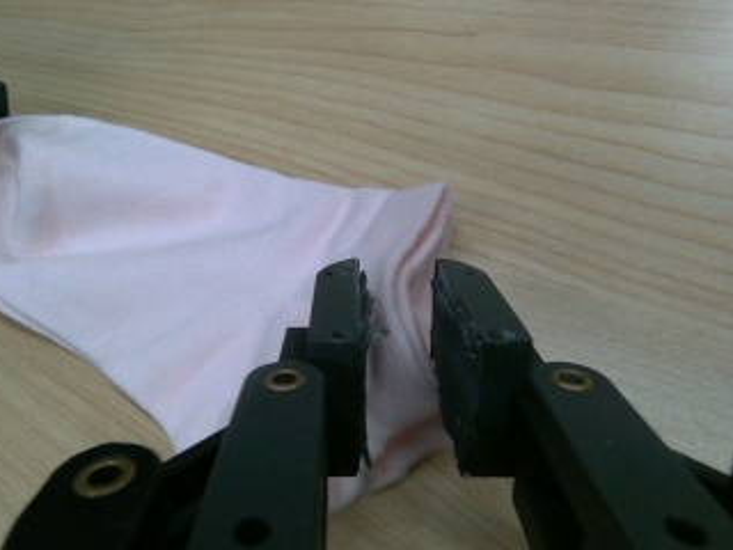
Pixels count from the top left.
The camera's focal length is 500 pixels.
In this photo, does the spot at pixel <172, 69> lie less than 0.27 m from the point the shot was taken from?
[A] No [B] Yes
B
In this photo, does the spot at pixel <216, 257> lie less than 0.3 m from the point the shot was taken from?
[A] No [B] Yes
B
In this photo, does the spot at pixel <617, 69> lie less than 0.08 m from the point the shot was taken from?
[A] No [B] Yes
A
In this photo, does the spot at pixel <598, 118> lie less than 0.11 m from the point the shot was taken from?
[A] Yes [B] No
B
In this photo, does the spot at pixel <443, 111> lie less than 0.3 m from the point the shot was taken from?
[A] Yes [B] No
A
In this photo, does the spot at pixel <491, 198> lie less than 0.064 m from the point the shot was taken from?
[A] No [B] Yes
A
